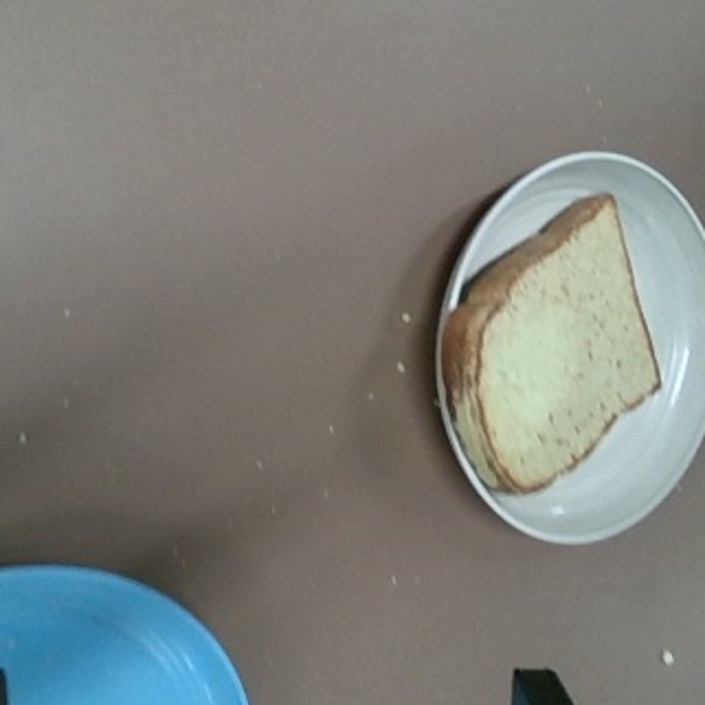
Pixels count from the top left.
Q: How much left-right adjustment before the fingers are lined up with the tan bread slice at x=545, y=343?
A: About 120 mm right.
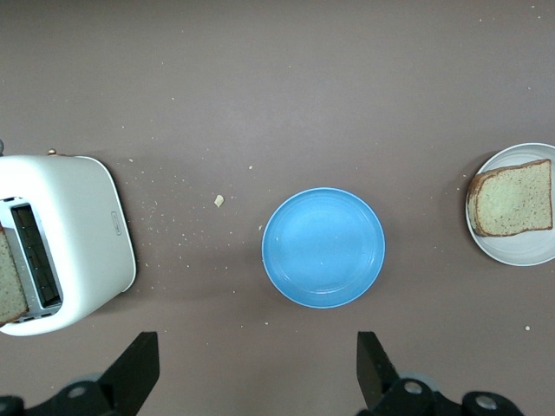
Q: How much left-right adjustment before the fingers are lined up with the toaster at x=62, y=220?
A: About 252 mm left.
